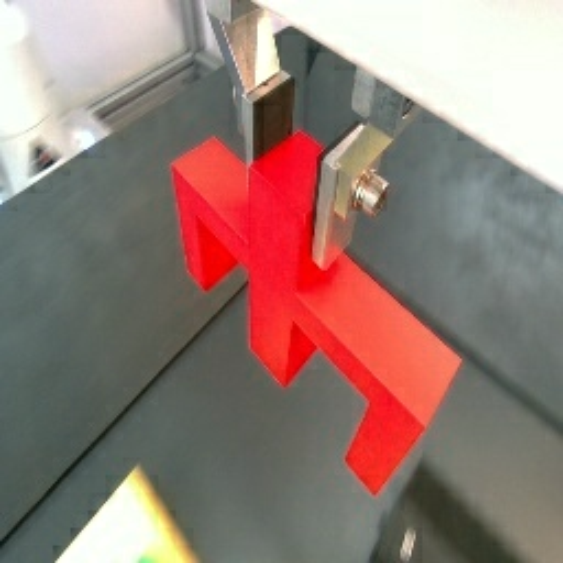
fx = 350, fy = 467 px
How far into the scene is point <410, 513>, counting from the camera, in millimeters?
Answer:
around 345 mm
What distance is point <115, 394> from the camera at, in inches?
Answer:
around 15.7 in
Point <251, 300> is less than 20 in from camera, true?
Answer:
yep
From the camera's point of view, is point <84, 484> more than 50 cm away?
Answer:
nope
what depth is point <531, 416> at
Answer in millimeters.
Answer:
around 399 mm
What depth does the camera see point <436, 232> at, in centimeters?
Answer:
around 45.5 cm
